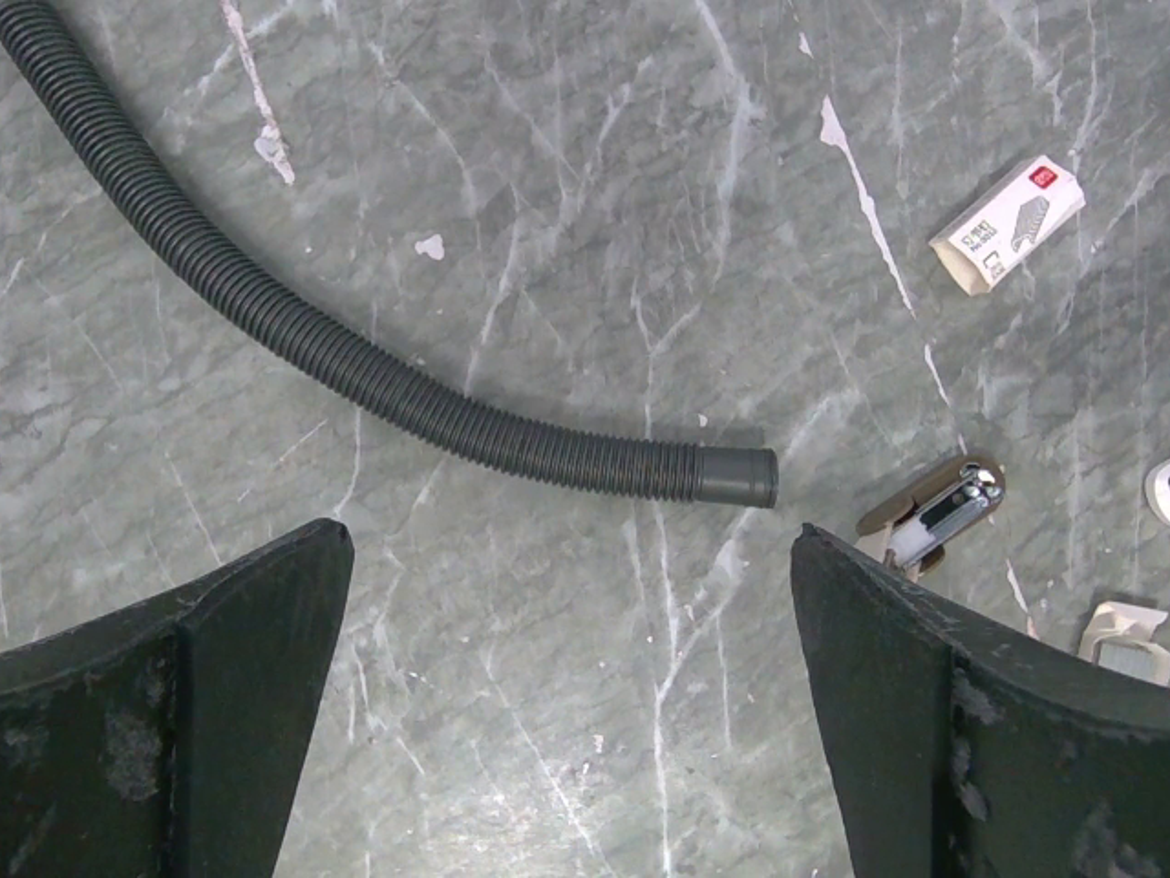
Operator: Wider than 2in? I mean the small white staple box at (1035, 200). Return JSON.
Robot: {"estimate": false}
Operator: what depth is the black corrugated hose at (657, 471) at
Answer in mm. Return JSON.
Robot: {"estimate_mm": 315}
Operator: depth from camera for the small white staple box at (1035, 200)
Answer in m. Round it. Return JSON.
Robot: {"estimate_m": 0.32}
